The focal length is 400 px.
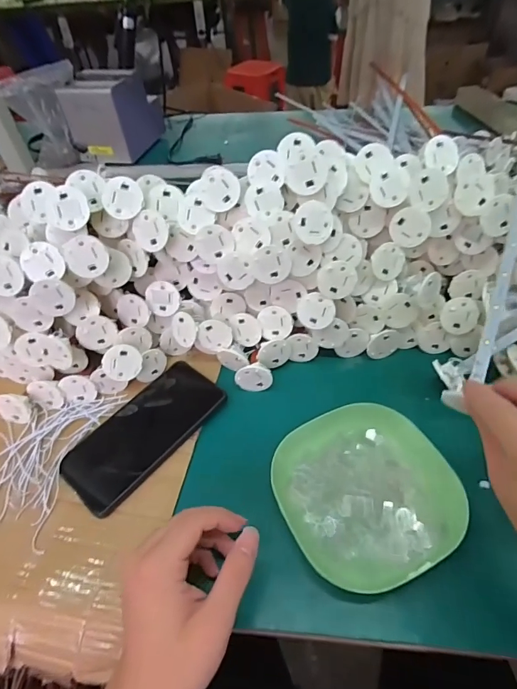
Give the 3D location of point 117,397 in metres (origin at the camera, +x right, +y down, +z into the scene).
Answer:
(-0.155, 0.058, 0.437)

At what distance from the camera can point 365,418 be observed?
1.242ft

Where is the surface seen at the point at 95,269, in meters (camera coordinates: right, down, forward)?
(-0.154, -0.071, 0.378)

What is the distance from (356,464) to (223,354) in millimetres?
178

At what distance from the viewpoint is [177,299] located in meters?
0.434

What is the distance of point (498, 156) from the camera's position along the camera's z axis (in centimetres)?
63.2

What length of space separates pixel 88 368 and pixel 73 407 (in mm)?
47

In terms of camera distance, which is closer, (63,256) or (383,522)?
(383,522)

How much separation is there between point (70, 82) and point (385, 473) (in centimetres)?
91.6

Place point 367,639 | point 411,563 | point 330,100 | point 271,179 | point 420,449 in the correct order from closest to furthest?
point 367,639, point 411,563, point 420,449, point 271,179, point 330,100

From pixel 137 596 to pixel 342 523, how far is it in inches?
6.52

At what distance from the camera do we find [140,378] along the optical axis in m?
0.440

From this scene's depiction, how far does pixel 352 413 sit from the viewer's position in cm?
37.9

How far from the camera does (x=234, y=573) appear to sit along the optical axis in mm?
257

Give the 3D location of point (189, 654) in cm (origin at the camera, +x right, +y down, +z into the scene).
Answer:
(-4.1, 18.5, 23.8)

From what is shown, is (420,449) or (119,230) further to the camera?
(119,230)

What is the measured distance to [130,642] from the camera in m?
0.251

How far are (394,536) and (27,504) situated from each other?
1.063ft

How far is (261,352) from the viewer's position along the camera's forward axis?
16.84 inches

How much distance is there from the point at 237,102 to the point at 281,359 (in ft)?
7.163

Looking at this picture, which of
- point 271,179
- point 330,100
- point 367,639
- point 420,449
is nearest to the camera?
point 367,639

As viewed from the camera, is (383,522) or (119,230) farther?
(119,230)

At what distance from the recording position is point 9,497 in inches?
14.54
